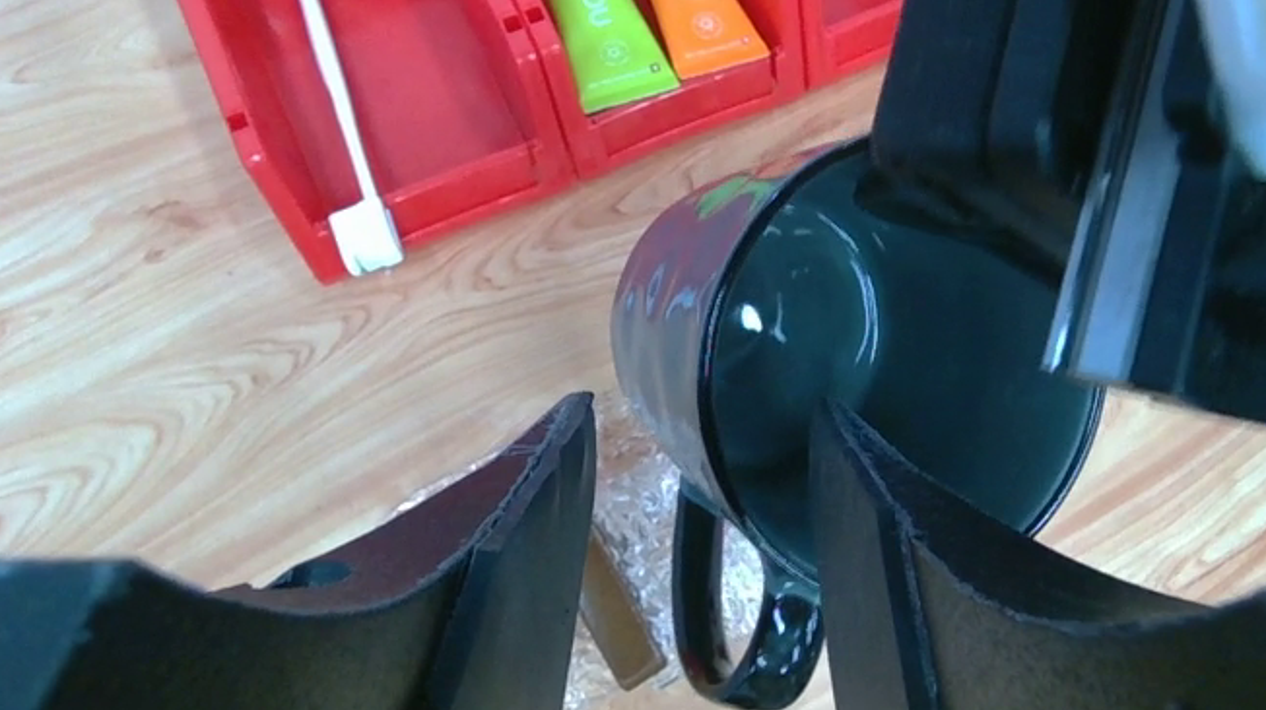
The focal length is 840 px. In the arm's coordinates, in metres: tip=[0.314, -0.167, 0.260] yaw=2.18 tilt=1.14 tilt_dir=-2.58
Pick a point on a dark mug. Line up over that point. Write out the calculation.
Dark mug: at (804, 297)
Where the gripper would land: (700, 408)
Gap right in the picture ≈ 0.033 m
Gap up in the picture ≈ 0.037 m
Picture right, in the arm's axes = (cos(yaw), sin(yaw)) = (cos(2.18), sin(2.18)) = (-0.572, 0.820)
Picture up, in the arm's axes = (-sin(yaw), cos(yaw)) = (-0.820, -0.572)
Move = gap right × picture right + gap up × picture up = 0.033 × (-0.572, 0.820) + 0.037 × (-0.820, -0.572) = (-0.049, 0.006) m
Goal = tip + move = (0.314, -0.167) + (-0.049, 0.006) = (0.265, -0.161) m
Distance to move = √((-0.049)² + 0.006²) = 0.049 m
Lined up to begin with (within 0.02 m)? 0.049 ≥ 0.02, so no
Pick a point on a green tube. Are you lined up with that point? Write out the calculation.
Green tube: at (616, 55)
Where the gripper would land: (700, 408)
Gap right in the picture ≈ -0.017 m
Gap up in the picture ≈ 0.185 m
Picture right, in the arm's axes = (cos(yaw), sin(yaw)) = (cos(2.18), sin(2.18)) = (-0.572, 0.820)
Picture up, in the arm's axes = (-sin(yaw), cos(yaw)) = (-0.820, -0.572)
Move = gap right × picture right + gap up × picture up = -0.017 × (-0.572, 0.820) + 0.185 × (-0.820, -0.572) = (-0.142, -0.120) m
Goal = tip + move = (0.314, -0.167) + (-0.142, -0.120) = (0.172, -0.287) m
Distance to move = √((-0.142)² + (-0.120)²) = 0.186 m
Lined up (within 0.02 m)? 0.186 ≥ 0.02, so no
